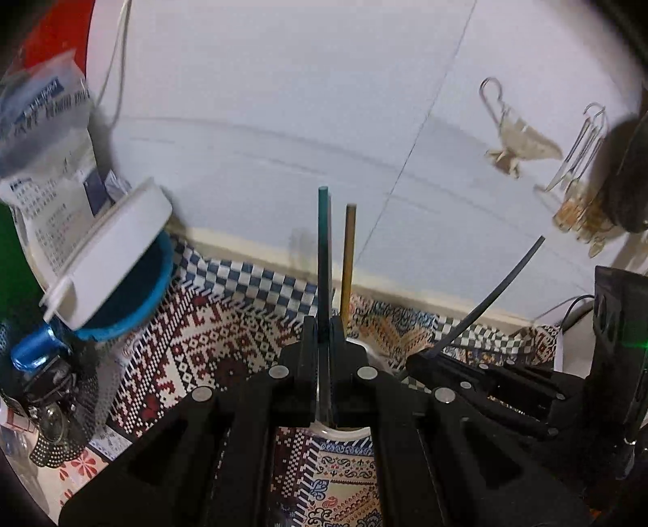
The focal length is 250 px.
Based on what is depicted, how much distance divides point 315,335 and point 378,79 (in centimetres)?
19.8

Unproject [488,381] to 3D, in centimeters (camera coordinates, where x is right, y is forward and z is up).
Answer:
(10.3, 11.8, -7.5)

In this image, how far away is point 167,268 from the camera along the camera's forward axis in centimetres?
24.9

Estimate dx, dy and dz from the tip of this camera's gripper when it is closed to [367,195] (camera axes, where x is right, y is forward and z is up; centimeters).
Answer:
(4.4, 11.9, 10.3)

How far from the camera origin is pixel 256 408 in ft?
0.202

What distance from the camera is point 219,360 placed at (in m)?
0.254

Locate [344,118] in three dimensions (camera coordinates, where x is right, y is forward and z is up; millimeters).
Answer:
(17, 195, 126)

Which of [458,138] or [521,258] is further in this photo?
[521,258]

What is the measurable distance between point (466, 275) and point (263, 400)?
1.082 ft

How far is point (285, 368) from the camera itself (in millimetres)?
82

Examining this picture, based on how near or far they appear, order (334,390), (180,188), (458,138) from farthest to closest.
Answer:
(180,188), (458,138), (334,390)

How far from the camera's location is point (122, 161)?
0.236 metres

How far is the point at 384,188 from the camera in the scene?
24.1 centimetres

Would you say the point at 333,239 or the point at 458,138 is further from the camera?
the point at 333,239

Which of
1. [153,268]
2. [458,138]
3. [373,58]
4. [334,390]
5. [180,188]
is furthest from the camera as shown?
[180,188]

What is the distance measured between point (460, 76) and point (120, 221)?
303 millimetres

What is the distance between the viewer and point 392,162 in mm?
219

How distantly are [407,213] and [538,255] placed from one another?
0.740 ft

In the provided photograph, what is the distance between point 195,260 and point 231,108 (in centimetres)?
19.8

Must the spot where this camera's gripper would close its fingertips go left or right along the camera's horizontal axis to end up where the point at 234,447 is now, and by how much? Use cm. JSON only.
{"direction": "left", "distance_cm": 2.2}

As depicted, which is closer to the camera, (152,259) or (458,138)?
(458,138)

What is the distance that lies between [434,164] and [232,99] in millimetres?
204

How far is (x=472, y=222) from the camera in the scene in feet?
0.822

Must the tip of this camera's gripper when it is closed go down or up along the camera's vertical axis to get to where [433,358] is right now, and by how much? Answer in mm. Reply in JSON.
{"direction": "down", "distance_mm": 28}

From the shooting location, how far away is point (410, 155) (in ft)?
0.691

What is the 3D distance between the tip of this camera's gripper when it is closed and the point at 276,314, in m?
0.196

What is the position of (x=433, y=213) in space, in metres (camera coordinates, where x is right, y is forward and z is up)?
(0.120, 0.253, 0.052)
